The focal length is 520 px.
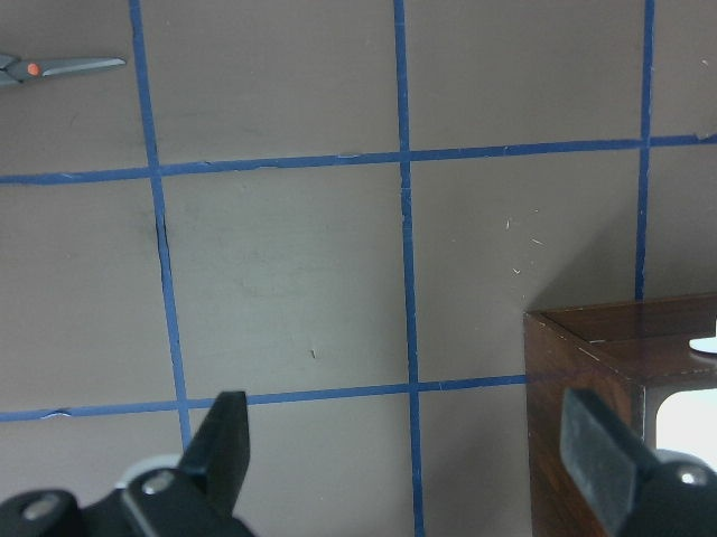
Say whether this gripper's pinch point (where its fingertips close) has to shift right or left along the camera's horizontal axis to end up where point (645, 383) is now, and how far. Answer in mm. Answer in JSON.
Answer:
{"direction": "right", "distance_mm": 167}

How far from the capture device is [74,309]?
512 millimetres

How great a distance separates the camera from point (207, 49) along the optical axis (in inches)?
18.86

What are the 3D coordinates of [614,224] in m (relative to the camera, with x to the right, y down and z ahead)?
(0.249, -0.043, 0.527)

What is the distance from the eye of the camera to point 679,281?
1.773 feet

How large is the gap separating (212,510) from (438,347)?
46.8cm

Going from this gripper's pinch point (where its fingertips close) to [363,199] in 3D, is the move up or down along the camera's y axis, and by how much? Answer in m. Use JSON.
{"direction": "up", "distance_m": 0.104}

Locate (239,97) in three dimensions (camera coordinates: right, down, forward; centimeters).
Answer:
(-11.9, -15.8, 48.7)

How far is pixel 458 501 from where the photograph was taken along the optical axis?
1.866 feet

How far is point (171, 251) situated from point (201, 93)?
15.2cm

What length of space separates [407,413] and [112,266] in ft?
1.082

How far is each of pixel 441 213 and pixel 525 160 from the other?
0.096 meters

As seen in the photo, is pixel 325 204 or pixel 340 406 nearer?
pixel 325 204

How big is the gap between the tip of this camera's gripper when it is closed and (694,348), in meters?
0.316

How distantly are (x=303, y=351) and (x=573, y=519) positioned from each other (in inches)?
11.49

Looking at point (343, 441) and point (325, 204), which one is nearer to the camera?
point (325, 204)

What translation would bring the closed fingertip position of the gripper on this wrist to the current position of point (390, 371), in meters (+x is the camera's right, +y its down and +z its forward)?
(0.012, 0.070, 0.381)

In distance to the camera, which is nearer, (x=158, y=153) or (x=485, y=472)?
(x=158, y=153)

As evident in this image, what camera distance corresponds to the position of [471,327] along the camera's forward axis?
53.7 centimetres

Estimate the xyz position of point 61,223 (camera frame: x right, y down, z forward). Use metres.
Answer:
(-0.292, -0.042, 0.498)

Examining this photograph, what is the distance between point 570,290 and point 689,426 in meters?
0.211

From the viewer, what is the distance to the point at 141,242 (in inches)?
19.87

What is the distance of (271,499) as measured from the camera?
557 mm

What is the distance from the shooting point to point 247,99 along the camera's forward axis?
0.488 metres

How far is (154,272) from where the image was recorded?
1.674ft
